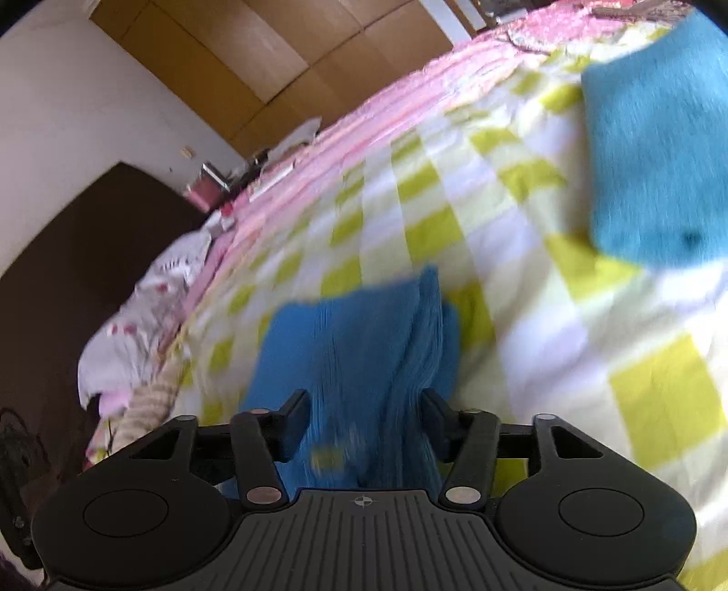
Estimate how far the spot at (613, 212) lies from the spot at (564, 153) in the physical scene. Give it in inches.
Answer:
6.2
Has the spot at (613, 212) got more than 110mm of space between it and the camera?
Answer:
Yes
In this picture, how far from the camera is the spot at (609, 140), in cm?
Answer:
14.9
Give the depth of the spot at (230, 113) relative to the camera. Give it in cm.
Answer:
201.0
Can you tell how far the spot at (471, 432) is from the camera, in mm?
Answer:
81
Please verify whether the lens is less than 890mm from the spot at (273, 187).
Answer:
No
